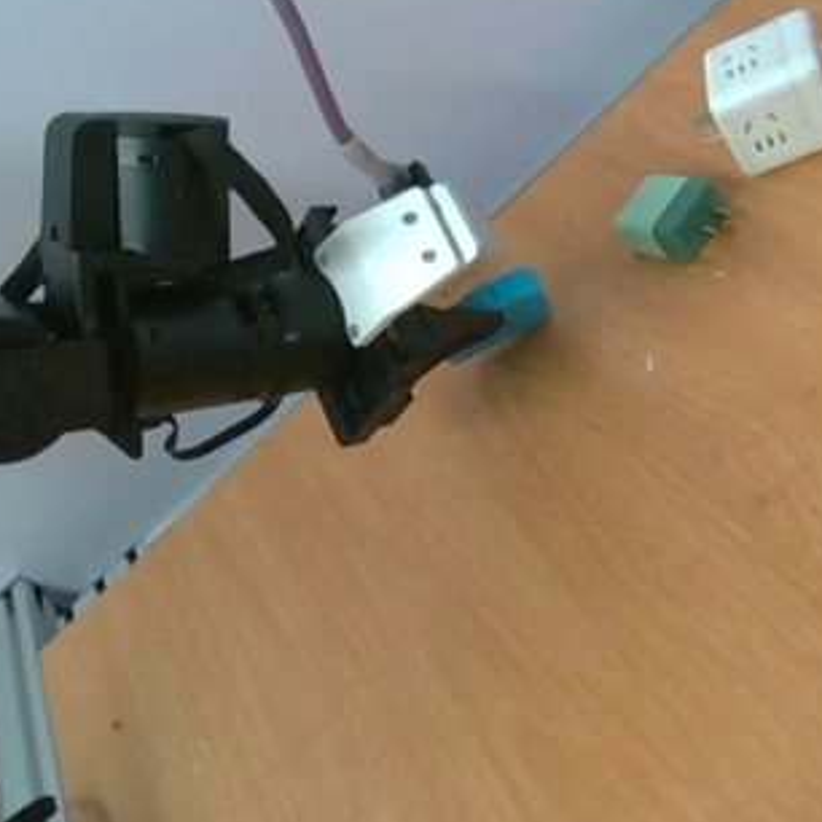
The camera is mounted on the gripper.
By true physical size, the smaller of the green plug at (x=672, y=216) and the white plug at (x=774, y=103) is the green plug.
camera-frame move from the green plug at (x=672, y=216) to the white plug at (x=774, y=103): 4.7 centimeters right, 5.3 centimeters up and 2.2 centimeters back
